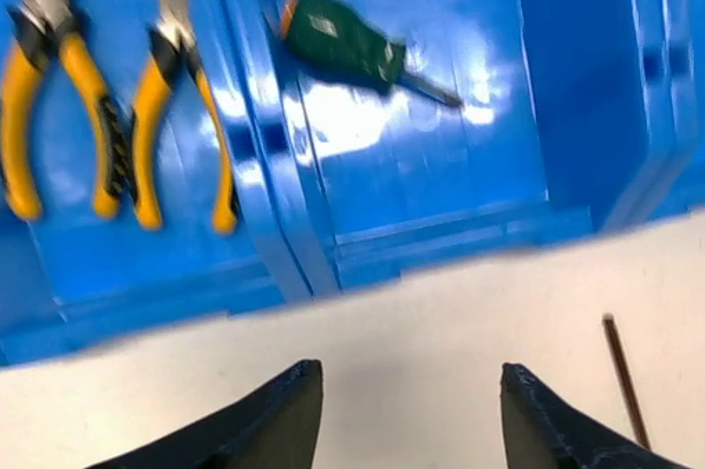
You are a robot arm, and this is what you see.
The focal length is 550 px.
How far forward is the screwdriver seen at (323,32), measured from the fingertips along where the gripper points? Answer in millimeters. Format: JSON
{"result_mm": 183}
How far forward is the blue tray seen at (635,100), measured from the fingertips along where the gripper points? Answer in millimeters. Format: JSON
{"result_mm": 115}
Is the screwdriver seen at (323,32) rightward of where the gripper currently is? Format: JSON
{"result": false}
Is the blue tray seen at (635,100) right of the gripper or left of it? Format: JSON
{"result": "right"}
